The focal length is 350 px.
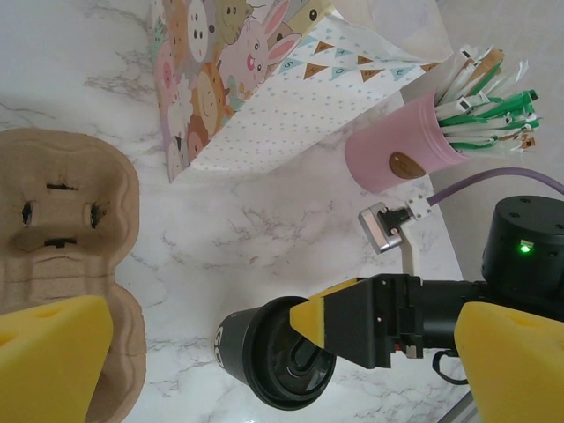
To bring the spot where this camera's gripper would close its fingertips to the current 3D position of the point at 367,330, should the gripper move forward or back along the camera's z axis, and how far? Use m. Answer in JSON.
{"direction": "forward", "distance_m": 0.137}

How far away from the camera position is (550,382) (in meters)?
0.06

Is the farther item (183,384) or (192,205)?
(192,205)

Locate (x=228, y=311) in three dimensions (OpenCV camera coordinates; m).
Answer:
(-0.057, 0.111, 0.378)

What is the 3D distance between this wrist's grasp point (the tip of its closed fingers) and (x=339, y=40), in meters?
0.16

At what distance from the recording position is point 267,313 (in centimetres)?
27.9

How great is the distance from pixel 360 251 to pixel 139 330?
1.123 feet

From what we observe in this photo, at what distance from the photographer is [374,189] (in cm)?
54.1

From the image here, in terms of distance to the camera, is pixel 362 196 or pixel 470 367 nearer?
pixel 470 367

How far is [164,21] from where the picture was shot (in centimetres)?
35.1

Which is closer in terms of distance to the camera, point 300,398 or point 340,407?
point 300,398

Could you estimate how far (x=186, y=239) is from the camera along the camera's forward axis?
37.2cm

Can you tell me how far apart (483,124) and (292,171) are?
0.23 m

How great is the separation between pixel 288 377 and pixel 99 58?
1.216ft

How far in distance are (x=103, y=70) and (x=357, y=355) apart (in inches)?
14.66

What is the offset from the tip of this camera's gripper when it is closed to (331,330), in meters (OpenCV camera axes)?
(0.034, 0.054, 0.144)

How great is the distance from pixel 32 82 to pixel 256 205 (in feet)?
0.86

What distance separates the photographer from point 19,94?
1.049ft

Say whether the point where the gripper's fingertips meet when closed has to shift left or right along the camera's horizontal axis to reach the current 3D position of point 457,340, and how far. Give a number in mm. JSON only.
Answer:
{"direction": "right", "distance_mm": 49}

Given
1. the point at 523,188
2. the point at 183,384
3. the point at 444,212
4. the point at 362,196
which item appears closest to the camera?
the point at 183,384

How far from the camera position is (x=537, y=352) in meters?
0.07

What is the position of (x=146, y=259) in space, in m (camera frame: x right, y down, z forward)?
(-0.135, 0.050, 0.345)

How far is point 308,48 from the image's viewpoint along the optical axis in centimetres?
19.1

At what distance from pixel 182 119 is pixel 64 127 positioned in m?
0.12

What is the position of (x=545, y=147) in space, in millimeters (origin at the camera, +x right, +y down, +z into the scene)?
(438, -103, 564)

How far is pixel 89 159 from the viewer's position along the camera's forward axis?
270 mm

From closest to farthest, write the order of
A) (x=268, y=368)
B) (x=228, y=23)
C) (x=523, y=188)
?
1. (x=228, y=23)
2. (x=268, y=368)
3. (x=523, y=188)
